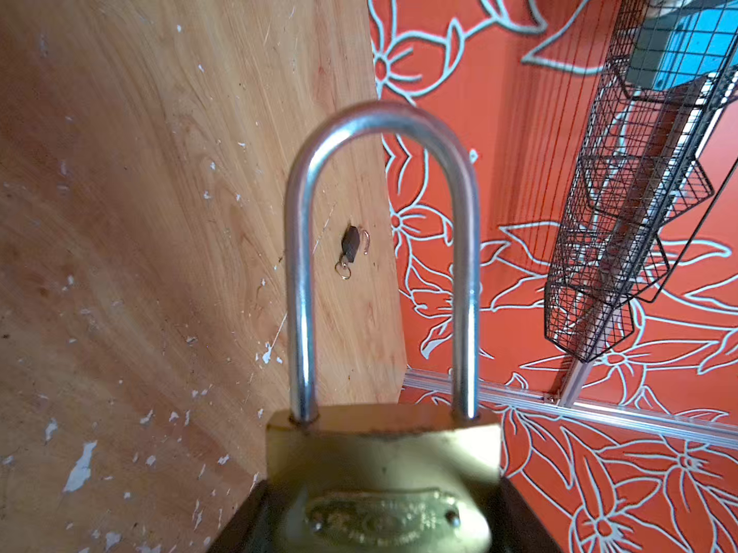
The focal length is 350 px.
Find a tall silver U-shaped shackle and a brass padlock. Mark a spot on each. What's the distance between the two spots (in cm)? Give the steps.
Tall silver U-shaped shackle: at (373, 117), depth ~ 7.7 cm
Brass padlock: at (384, 477), depth ~ 8.2 cm
Offset in the image plane ~ 7.7 cm
Depth offset = 8.2 - 7.7 = 0.5 cm
Distance = sqrt(offset in the image plane**2 + depth offset**2) = sqrt(7.7**2 + 0.5**2) = 7.7 cm
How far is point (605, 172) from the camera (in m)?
0.476
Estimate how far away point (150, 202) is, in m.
0.174
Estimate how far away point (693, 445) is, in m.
0.775
